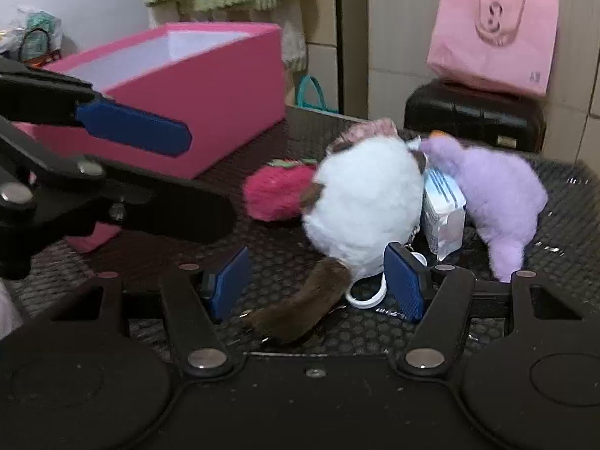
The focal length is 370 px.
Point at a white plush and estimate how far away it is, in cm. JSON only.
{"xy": [368, 206], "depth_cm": 19.7}
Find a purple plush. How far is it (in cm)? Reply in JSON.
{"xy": [506, 195], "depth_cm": 21.5}
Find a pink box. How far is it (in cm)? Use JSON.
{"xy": [214, 76], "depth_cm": 31.4}
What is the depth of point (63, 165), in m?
0.074
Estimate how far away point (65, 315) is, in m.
0.062
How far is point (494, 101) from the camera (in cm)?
81.1
